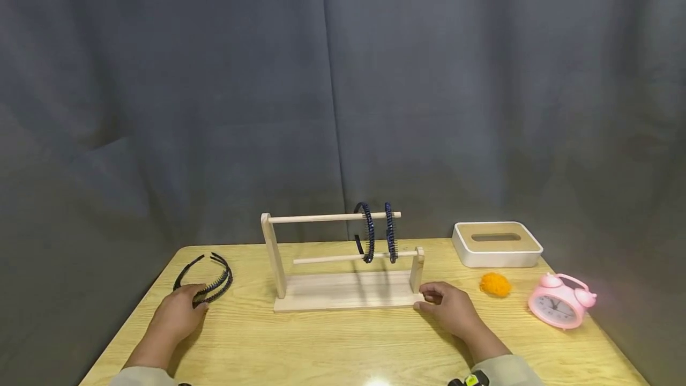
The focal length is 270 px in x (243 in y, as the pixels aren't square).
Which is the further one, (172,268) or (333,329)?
(172,268)

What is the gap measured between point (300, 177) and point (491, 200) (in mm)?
473

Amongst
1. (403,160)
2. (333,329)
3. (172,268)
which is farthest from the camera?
(172,268)

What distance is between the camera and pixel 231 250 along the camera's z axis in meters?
0.771

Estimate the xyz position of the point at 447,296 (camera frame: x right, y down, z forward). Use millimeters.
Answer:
(212, 226, 535)

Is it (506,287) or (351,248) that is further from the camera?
(351,248)

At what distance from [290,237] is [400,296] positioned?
344mm

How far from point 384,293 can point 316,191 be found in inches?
12.11

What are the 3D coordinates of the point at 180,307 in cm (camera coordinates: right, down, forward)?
(-30.9, 24.3, 51.7)

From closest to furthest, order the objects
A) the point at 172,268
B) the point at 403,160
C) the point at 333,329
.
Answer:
the point at 333,329
the point at 403,160
the point at 172,268

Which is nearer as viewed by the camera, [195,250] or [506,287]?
[506,287]

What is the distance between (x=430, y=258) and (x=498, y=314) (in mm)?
196

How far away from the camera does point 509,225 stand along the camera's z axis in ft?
2.290

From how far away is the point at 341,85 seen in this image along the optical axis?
0.524 metres

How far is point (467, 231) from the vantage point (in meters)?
0.702

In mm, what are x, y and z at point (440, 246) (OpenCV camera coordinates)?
(275, 160, 741)

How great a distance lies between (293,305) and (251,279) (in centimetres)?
14.2

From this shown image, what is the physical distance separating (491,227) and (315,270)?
468mm

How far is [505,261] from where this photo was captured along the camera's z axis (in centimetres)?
65.0

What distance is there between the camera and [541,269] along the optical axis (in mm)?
659

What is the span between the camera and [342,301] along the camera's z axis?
1.980ft

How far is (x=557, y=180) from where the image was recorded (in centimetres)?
58.6

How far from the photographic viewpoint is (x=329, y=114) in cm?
55.8
